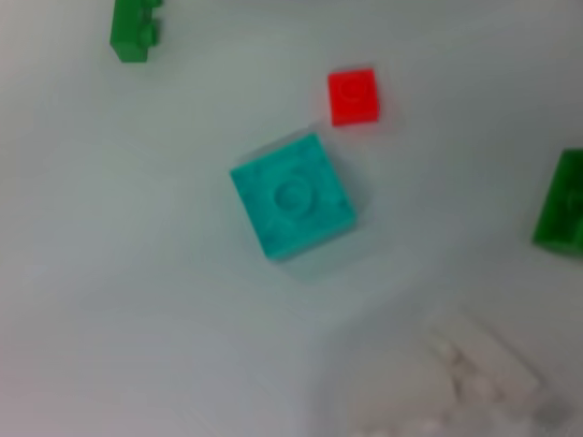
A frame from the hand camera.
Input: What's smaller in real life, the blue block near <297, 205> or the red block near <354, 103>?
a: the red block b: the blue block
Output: a
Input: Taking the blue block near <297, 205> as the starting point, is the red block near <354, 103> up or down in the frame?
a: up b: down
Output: a
